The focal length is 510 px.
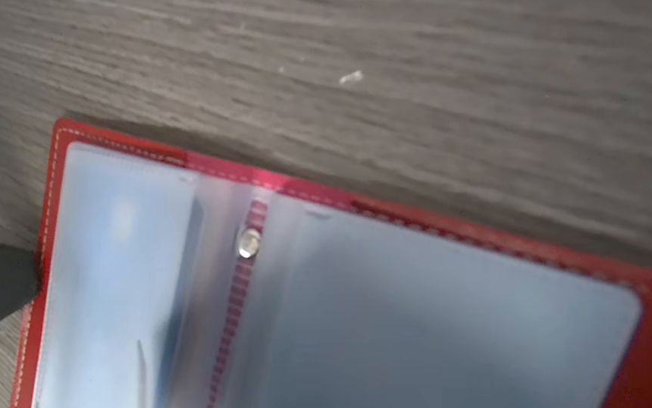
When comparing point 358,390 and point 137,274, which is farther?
point 137,274

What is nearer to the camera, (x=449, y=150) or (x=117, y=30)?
(x=449, y=150)

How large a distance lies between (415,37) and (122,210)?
7.6 cm

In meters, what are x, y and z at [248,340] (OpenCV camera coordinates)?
(-0.018, 0.029, 0.116)

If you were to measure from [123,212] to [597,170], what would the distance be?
0.319ft

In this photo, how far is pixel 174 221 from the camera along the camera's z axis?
122mm

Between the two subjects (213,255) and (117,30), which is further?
(117,30)

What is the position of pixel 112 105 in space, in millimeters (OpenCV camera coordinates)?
(-61, -27, 142)

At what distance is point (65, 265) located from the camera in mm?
138

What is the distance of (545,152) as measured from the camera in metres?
0.101

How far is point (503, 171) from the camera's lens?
0.103 m

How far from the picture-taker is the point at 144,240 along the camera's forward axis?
0.414 ft

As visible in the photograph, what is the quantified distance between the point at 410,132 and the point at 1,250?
0.381 feet

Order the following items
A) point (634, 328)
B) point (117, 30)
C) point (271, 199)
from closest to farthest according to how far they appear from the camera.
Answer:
point (634, 328) → point (271, 199) → point (117, 30)

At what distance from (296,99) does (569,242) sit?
56 mm

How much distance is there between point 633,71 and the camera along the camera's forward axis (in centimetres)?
9.7

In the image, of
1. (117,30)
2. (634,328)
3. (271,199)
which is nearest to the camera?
(634,328)

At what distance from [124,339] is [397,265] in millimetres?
75

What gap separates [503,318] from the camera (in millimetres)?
96

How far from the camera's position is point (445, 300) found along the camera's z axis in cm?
9.9

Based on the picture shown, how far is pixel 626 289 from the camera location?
3.64 inches

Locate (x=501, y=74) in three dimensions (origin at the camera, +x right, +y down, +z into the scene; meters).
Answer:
(0.027, -0.019, 0.103)
